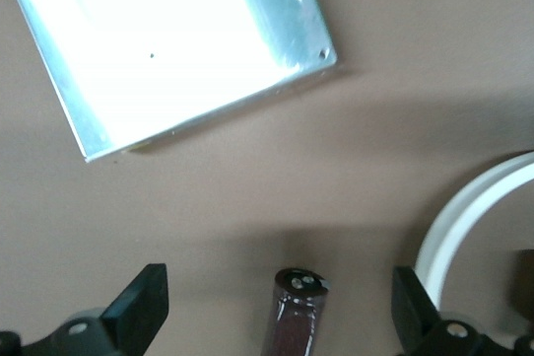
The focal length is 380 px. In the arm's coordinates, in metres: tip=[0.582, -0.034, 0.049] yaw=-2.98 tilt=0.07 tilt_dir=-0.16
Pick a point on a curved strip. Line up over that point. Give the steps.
Curved strip: pixel (474, 200)
Going straight down, the gripper lands at: (292, 242)
Gap right in the image ≈ 0.093 m
Gap up in the image ≈ 0.029 m
Image right, in the arm's axes = (cos(yaw), sin(yaw)) = (cos(-2.98), sin(-2.98)) = (-0.987, -0.161)
Image up, in the arm's axes = (-sin(yaw), cos(yaw)) = (0.161, -0.987)
Move = gap right * image right + gap up * image up = 0.093 * (-0.987, -0.161) + 0.029 * (0.161, -0.987) = (-0.087, -0.044) m
New position = tip + move = (0.582, -0.034) + (-0.087, -0.044) = (0.495, -0.078) m
Distance to move = sqrt((-0.087)^2 + (-0.044)^2) = 0.097 m
Lined up before moving (within 0.02 m)? 0.097 >= 0.02, so no
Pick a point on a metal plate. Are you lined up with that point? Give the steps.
Metal plate: pixel (169, 11)
Going straight down, the gripper lands at: (292, 242)
Gap right in the image ≈ -0.049 m
Gap up in the image ≈ 0.121 m
Image right, in the arm's axes = (cos(yaw), sin(yaw)) = (cos(-2.98), sin(-2.98)) = (-0.987, -0.161)
Image up, in the arm's axes = (-sin(yaw), cos(yaw)) = (0.161, -0.987)
Move = gap right * image right + gap up * image up = -0.049 * (-0.987, -0.161) + 0.121 * (0.161, -0.987) = (0.068, -0.112) m
New position = tip + move = (0.582, -0.034) + (0.068, -0.112) = (0.650, -0.146) m
Distance to move = sqrt(0.068^2 + (-0.112)^2) = 0.131 m
Lined up (within 0.02 m)? 0.131 >= 0.02, so no
